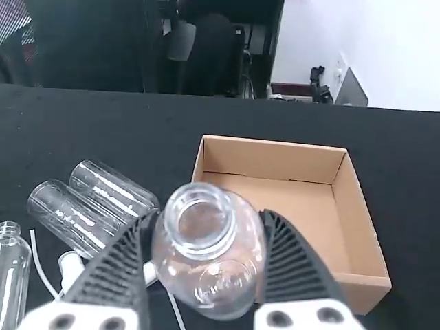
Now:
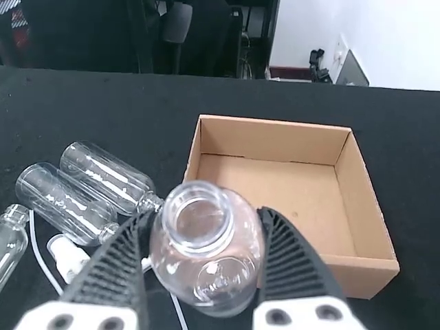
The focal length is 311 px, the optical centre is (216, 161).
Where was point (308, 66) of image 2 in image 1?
[309, 83]
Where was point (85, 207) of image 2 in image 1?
[93, 223]
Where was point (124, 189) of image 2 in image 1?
[130, 206]
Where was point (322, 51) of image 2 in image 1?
[323, 69]
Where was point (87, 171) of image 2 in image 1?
[95, 188]
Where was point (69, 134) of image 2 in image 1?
[78, 151]
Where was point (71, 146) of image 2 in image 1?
[81, 164]
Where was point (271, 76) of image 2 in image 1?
[273, 92]
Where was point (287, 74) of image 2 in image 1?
[289, 90]
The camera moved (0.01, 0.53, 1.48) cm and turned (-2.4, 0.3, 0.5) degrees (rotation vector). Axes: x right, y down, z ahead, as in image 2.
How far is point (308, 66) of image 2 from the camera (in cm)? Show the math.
In image 1: (309, 83)
Lens distortion: small
Without the rotation = (309, 83) rotated by (2.4, -0.3, -0.5) degrees = (308, 68)
Disparity in y = 68 - 66 = 2 px, too small to triangulate
Depth by eye ~ 155.1 cm
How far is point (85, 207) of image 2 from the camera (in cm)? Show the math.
In image 1: (93, 223)
Lens distortion: small
Without the rotation = (93, 223) rotated by (2.4, -0.3, -0.5) degrees = (93, 211)
Disparity in x = 93 - 85 = 8 px, too small to triangulate
Depth by eye ~ 25.6 cm
